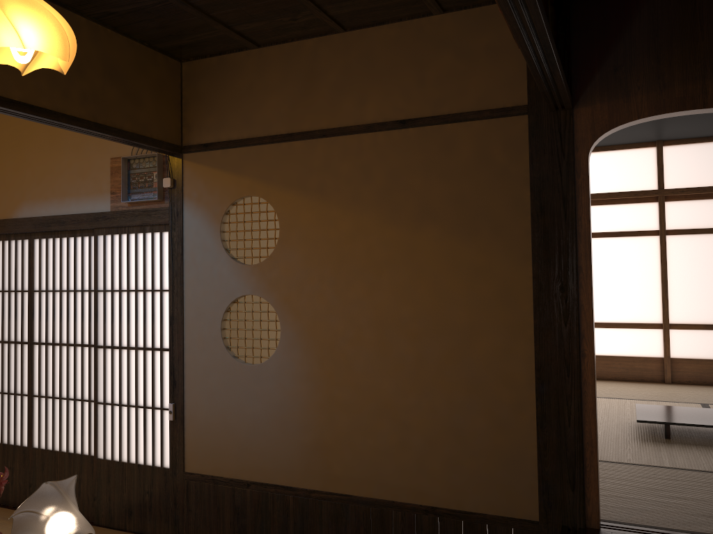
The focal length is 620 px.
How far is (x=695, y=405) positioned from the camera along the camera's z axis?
5466mm

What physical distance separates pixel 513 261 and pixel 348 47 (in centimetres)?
151

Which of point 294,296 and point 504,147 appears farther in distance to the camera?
point 294,296

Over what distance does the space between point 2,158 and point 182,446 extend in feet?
8.43

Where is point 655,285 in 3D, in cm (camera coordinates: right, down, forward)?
(504, 61, 1040)

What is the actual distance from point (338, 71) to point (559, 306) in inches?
69.4

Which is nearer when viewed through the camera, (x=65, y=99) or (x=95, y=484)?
(x=65, y=99)

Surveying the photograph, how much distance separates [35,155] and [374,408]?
307 cm

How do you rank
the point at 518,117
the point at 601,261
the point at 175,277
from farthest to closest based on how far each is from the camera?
the point at 601,261
the point at 175,277
the point at 518,117

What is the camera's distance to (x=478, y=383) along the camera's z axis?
314 cm

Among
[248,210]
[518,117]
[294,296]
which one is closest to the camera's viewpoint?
[518,117]

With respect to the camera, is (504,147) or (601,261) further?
(601,261)

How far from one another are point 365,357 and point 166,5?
6.94ft

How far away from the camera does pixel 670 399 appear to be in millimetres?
5749

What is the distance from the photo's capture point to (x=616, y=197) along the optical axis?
6.75 metres

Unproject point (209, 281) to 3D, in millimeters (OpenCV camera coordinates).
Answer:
(-912, 199, 3824)

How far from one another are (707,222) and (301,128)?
9.04m

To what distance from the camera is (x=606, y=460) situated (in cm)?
394

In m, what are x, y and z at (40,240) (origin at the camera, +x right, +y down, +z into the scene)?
(-2.30, -0.06, 4.49)

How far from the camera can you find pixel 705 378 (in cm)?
642

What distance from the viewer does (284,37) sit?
3605 mm

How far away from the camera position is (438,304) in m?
3.24

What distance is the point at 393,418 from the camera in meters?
3.32
